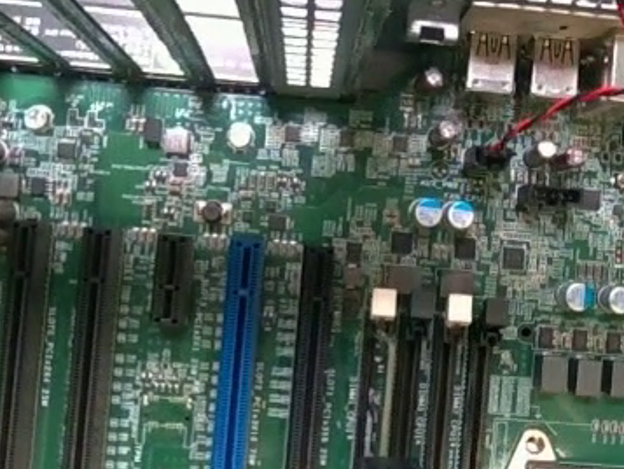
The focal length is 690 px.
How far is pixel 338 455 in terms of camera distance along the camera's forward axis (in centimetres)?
20.1

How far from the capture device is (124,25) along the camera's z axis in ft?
0.501

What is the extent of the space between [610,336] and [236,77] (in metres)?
0.133

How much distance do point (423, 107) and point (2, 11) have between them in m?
0.115

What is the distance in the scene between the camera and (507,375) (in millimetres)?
202

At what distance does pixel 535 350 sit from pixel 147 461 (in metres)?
0.118

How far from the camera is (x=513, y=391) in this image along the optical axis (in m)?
0.202

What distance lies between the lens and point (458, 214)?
0.194 m

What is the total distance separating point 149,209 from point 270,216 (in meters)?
0.035

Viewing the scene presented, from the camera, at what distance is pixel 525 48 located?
19.3 cm

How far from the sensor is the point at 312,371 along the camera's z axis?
19.5 centimetres

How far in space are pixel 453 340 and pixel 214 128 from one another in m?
0.092

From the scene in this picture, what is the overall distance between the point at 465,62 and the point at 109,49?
0.313 feet

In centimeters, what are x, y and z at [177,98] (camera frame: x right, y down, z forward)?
(-3.9, -4.0, 20.3)

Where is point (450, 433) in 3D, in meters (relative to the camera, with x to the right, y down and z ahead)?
(0.041, 0.058, 0.201)

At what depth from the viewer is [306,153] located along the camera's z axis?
8.00 inches

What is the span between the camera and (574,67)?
18.8 cm

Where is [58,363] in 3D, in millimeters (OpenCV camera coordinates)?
(-73, 37, 200)
